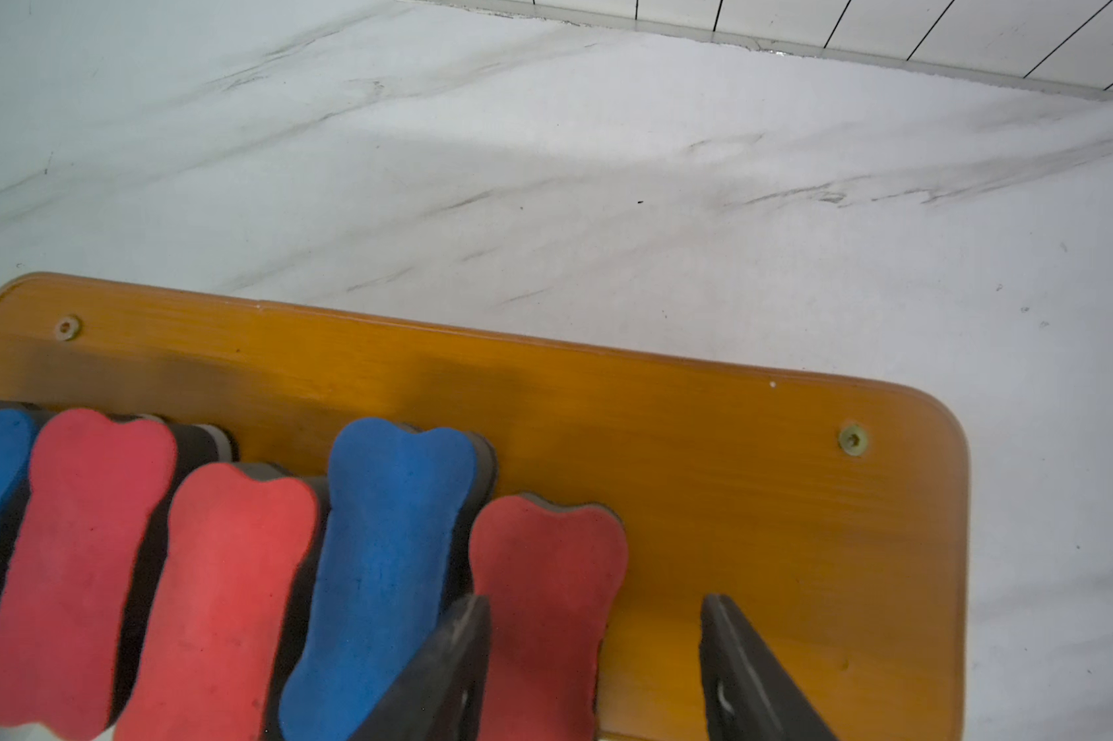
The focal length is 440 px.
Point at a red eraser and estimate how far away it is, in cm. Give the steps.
Location: (243, 523)
Endpoints: (152, 605), (281, 634)
Apparent size = √((281 - 152)² + (634 - 605)²) = 132 px
Actual size ≈ 3.3 cm
Depth = focal length × actual size / apparent size = 440 × 3.3 / 132 = 11.0 cm
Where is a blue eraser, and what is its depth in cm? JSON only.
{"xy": [410, 484], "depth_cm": 10.8}
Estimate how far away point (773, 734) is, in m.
0.060
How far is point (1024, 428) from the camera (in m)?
0.261
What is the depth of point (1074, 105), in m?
0.292
